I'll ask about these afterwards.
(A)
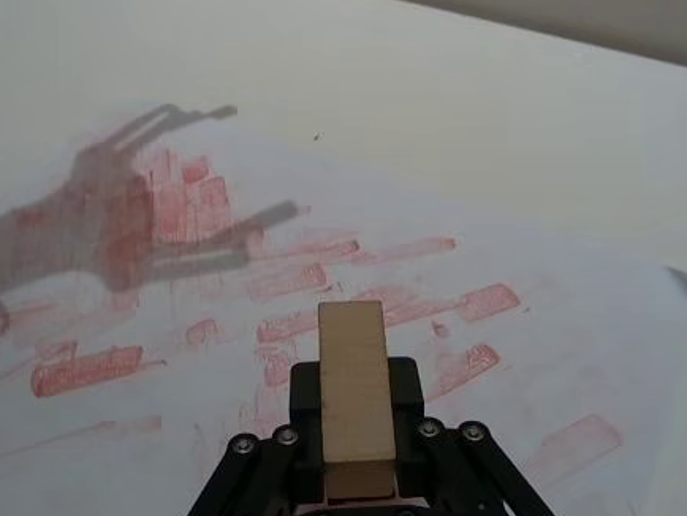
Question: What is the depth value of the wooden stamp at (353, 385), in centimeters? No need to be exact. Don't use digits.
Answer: Fifteen centimetres

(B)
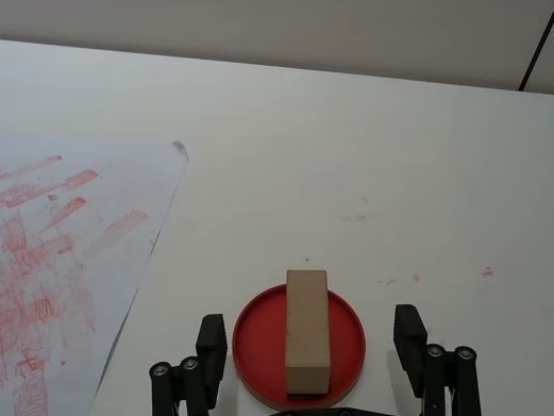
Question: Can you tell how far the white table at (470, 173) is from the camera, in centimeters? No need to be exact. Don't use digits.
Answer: Thirty centimetres

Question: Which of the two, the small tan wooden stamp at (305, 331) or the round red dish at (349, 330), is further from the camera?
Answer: The round red dish

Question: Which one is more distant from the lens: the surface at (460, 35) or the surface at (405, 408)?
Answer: The surface at (460, 35)

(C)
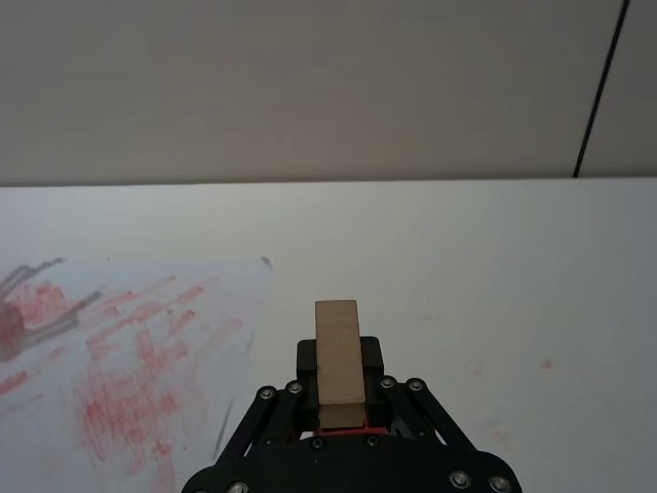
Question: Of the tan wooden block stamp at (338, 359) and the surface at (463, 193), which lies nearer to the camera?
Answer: The tan wooden block stamp at (338, 359)

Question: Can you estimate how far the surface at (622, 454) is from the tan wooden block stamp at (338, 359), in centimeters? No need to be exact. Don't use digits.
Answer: Eighteen centimetres

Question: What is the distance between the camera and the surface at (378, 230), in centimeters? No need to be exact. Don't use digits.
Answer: Thirty-seven centimetres

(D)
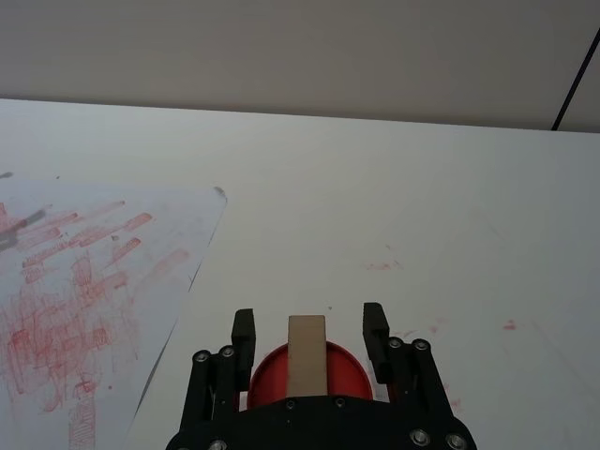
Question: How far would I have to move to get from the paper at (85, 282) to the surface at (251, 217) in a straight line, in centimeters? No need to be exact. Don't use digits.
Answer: Thirteen centimetres

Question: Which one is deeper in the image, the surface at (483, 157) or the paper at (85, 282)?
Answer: The surface at (483, 157)

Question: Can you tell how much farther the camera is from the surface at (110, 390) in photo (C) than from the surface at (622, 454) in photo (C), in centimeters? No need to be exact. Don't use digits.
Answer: Seven centimetres

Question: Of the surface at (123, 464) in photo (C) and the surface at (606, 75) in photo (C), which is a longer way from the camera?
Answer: The surface at (606, 75) in photo (C)

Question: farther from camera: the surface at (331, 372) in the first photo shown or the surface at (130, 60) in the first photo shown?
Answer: The surface at (130, 60) in the first photo shown

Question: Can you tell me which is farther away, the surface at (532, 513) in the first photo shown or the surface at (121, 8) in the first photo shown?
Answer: The surface at (121, 8) in the first photo shown

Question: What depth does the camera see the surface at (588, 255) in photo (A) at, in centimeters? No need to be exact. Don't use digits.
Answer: Twenty-five centimetres

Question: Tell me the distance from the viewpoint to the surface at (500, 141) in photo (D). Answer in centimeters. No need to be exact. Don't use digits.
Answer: Thirty-three centimetres

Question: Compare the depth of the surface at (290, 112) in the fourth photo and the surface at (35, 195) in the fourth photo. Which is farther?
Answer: The surface at (290, 112) in the fourth photo

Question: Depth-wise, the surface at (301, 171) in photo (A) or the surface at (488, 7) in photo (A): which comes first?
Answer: The surface at (301, 171) in photo (A)

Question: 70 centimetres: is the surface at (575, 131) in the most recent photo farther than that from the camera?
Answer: No

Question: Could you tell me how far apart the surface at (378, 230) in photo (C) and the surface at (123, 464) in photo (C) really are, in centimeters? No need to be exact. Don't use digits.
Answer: Twenty-six centimetres

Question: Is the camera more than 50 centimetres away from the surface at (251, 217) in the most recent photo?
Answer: No

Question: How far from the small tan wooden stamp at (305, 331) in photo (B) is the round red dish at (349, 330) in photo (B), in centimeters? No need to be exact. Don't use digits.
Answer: Four centimetres

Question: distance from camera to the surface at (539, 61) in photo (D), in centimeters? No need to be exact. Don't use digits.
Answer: Thirty centimetres

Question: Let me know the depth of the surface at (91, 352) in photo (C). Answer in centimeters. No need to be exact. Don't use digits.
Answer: Thirty-one centimetres

